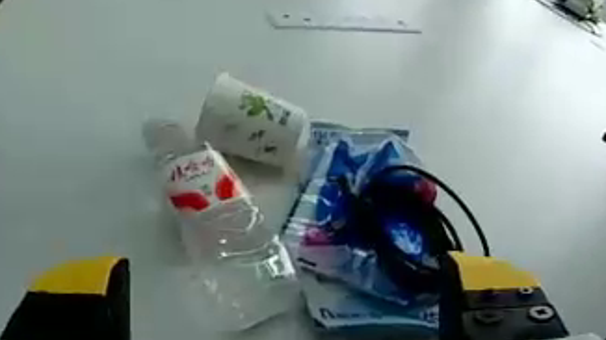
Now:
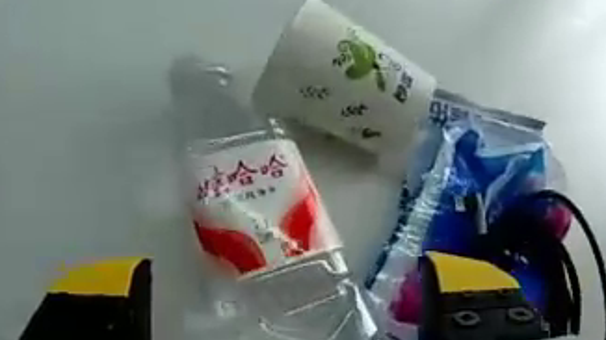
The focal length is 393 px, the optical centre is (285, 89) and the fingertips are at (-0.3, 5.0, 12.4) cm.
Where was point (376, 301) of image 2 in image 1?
[287, 239]
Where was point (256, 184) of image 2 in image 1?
[200, 170]
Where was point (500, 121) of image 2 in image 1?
[369, 133]
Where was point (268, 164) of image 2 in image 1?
[205, 160]
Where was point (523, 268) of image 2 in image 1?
[401, 225]
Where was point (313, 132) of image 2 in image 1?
[238, 158]
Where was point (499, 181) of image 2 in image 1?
[363, 167]
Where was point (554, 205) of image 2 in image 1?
[419, 179]
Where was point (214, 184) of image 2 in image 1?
[178, 174]
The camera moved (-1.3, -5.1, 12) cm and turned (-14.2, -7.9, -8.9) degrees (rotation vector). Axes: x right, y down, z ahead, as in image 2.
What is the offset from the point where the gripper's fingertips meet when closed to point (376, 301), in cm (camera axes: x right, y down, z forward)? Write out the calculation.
Match in image 1: (287, 239)
Lens distortion: too large to triangulate
Estimated depth ~ 15.1 cm
Right of the camera ~ 4.0 cm
Down from the camera ~ 9.3 cm
From the fingertips = (right, down, depth) - fingertips = (4.0, 9.3, 15.1) - (-0.3, 5.0, 12.4) = (4.3, 4.3, 2.7) cm
Is that point where the fingertips would close? no
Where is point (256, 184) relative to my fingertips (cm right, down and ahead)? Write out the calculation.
Match in image 1: (200, 170)
Lens distortion: small
Corrected for the turn = (200, 170) rotated by (14.2, 7.9, 8.9) degrees = (253, 62)
Disparity in y = 62 - 184 = -122 px
Pixels from centre = 62 - 89 = -27 px
Depth = (focal length * move down - pixels from centre * move ahead) / disparity = (393 * (-5.1) - (-27) * 12) / (-122) = (-2004.3 - (-324)) / (-122) = -1680.3 / (-122) = 13.8 cm
Right of the camera = (x - centre x) * depth / focal length = (256 - 285) * 13.8 / 393 = -1.0 cm
Down from the camera = (y - centre y) * depth / focal length = (184 - 89) * 13.8 / 393 = 3.3 cm
From the fingertips = (right, down, depth) - fingertips = (-1.0, 3.3, 13.8) - (-0.3, 5.0, 12.4) = (-0.7, -1.7, 1.4) cm
Is that point where the fingertips would close? maybe
